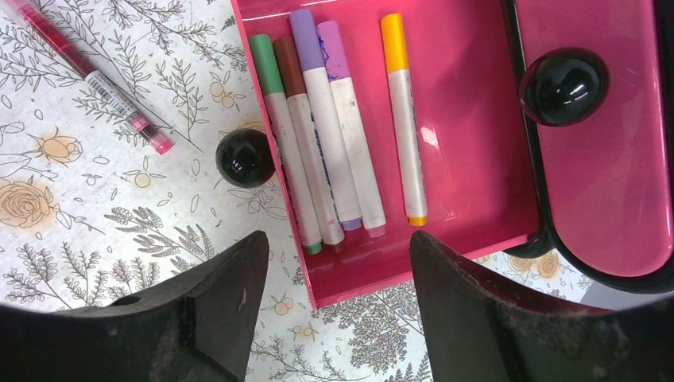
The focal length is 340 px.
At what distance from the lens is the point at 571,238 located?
0.558 ft

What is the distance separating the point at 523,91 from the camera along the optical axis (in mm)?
140

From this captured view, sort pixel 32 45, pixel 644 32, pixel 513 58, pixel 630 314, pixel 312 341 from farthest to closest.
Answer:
pixel 312 341
pixel 32 45
pixel 513 58
pixel 644 32
pixel 630 314

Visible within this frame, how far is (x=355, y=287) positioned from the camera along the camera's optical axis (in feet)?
0.618

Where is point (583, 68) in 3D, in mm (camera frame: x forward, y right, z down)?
(126, 90, -47)

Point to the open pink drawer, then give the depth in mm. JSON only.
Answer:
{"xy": [469, 159], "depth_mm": 221}

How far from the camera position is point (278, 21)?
186 mm

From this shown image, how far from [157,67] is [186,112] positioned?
0.032m

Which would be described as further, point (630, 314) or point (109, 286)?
point (109, 286)

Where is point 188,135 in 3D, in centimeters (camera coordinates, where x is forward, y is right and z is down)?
(22.8, -10.1, -3.9)

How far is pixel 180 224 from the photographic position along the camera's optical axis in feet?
0.761

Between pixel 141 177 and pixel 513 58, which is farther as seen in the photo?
pixel 141 177

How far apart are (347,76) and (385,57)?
27mm

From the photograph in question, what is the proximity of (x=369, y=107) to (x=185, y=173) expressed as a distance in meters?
0.129

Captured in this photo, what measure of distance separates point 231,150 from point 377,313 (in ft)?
0.640

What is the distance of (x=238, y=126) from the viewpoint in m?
0.239

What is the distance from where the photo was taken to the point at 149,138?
0.215 meters

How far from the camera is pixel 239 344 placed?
4.21 inches
